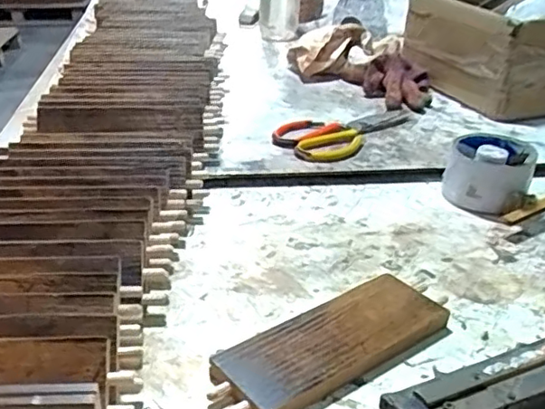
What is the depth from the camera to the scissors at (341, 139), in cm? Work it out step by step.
Edges: (272, 134), (409, 120)
Physical size across the view ≈ 17.5 cm
Size in pixels = √((409 - 272)² + (134 - 120)²) = 138 px
Focal length ≈ 600 px
Distance = focal length × physical size / size in pixels = 600 × 17.5 / 138 = 76.1 cm
